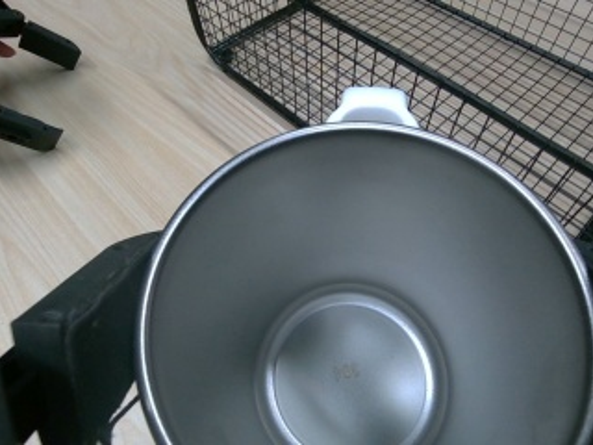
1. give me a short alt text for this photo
looking down into an empty metal cup beside a wire basket
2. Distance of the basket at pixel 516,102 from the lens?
30.2 cm.
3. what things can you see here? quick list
metal cup, black wire basket, black gripper parts, wooden surface
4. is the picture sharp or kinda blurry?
it's a bit soft and grainy, but everything is still easy to make out.
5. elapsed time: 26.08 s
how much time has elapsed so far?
26.08 seconds have elapsed.
